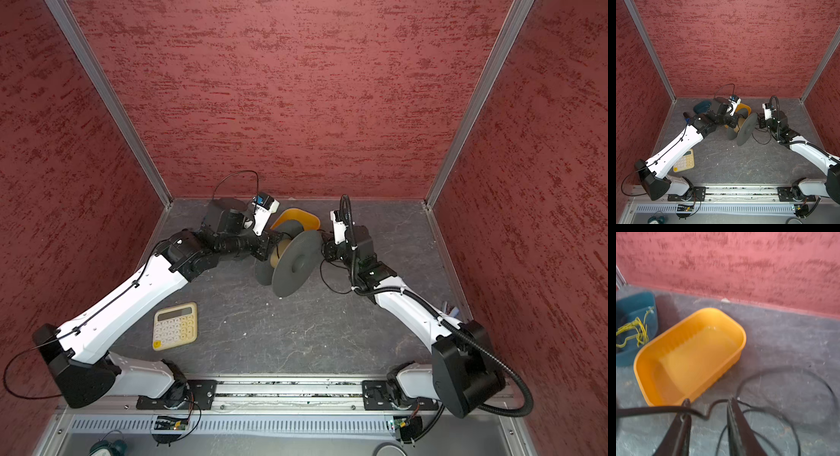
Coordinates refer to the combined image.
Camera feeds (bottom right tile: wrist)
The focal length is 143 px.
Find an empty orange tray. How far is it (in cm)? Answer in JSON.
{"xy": [692, 356], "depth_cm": 37.9}
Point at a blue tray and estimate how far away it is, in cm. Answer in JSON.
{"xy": [626, 307], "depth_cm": 51.8}
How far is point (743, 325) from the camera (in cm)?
42.5
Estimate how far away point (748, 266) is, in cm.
41.4
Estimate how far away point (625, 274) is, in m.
0.71
